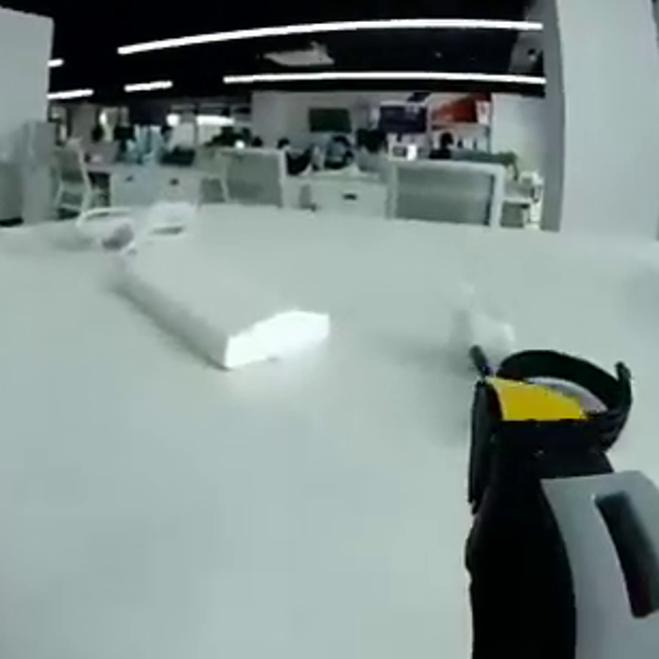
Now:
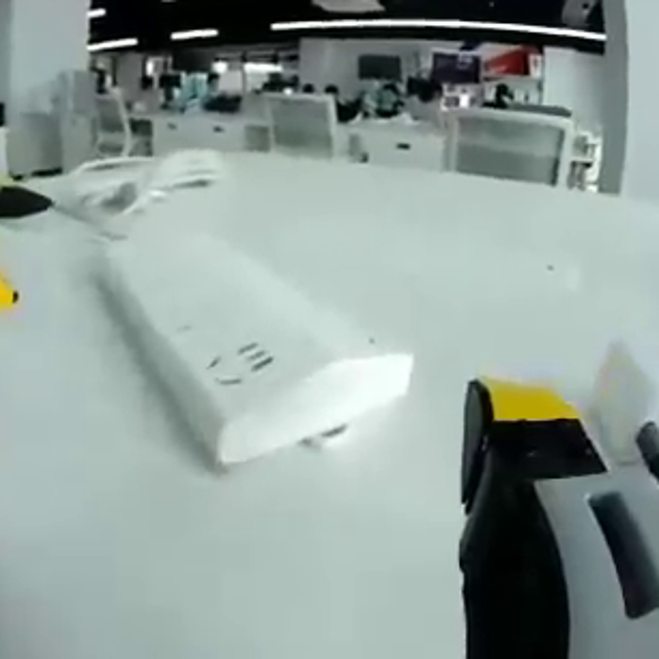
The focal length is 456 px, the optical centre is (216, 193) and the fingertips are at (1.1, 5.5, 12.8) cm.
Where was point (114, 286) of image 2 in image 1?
[136, 297]
